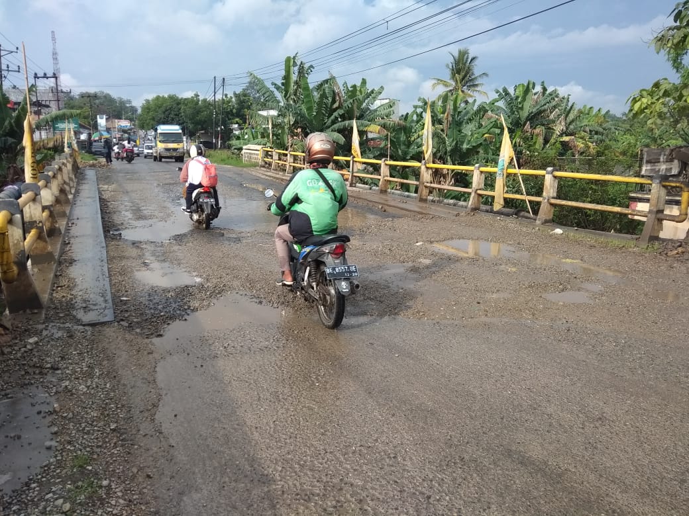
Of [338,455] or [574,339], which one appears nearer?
[338,455]

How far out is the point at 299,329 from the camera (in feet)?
17.0

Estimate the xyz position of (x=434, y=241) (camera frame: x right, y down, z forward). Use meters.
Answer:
(1.53, -0.27, 9.55)

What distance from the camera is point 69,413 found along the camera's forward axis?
346 centimetres

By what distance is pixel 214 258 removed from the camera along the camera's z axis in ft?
26.6

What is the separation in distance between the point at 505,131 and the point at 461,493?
449 inches

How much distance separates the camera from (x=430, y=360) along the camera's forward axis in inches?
174

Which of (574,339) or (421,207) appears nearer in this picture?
(574,339)

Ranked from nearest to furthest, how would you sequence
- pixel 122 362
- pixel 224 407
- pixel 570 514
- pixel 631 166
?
pixel 570 514
pixel 224 407
pixel 122 362
pixel 631 166

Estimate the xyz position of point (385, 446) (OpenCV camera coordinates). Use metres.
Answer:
(0.23, 1.04, 3.13)

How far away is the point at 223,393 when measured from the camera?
12.5 ft

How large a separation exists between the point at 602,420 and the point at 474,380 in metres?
0.88

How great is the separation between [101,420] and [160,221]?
8.55 m

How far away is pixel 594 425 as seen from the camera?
11.1ft

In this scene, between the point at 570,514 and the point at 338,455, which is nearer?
the point at 570,514

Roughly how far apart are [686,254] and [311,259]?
5.97 m

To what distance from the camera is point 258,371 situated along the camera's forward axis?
4.20m

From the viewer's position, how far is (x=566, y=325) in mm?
5270

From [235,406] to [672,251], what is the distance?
287 inches

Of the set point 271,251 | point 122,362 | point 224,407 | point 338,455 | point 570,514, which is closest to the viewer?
point 570,514

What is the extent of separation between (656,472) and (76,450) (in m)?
3.04

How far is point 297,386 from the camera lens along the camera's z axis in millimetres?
3947

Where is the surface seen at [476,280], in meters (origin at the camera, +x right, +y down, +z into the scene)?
(1.61, 0.27, 6.95)
